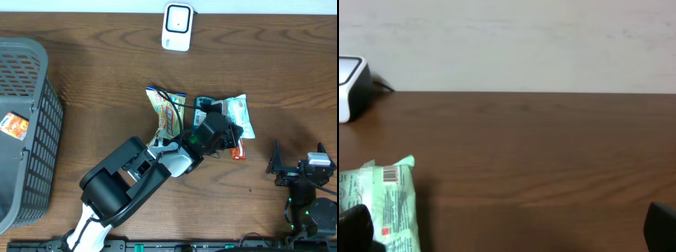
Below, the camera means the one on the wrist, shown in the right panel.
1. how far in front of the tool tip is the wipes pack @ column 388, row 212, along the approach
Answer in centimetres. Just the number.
11.4
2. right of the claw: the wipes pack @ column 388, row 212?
Nope
